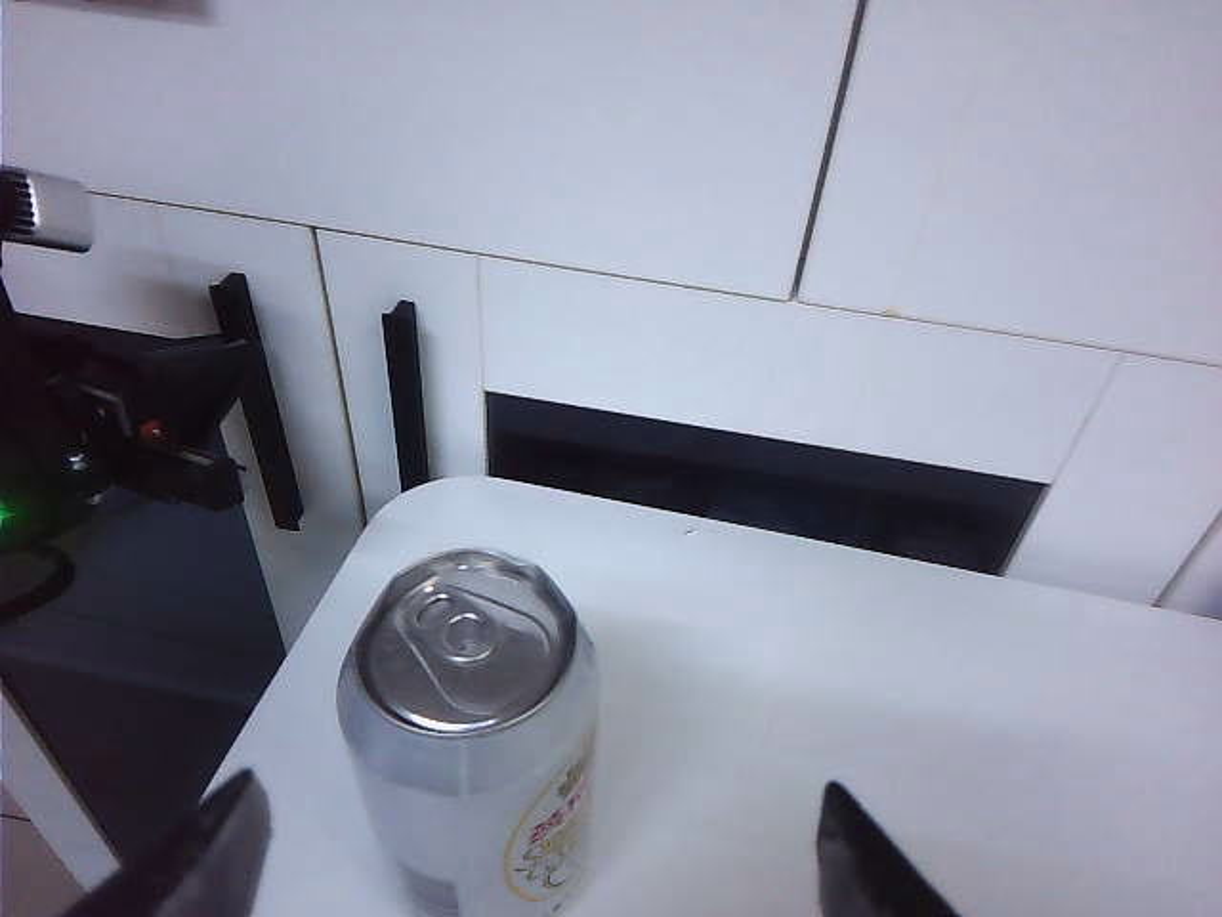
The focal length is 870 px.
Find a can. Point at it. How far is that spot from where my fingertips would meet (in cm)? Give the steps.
Where the fingertips would meet: at (540, 794), depth ≈ 9.6 cm
Can: at (468, 677), depth ≈ 19.9 cm
Ahead = object depth - fingertip depth = 19.9 - 9.6 = 10.3 cm
Right of the fingertips ≈ -2.6 cm
Down from the fingertips ≈ 1.4 cm
Distance = √(ahead² + right² + down²) = √(10.3² + (-2.6)² + 1.4²) = 10.7 cm
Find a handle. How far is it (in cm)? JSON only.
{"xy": [231, 295], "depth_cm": 38.0}
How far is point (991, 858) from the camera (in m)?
0.298
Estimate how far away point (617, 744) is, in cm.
31.9
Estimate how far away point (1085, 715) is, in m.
0.346
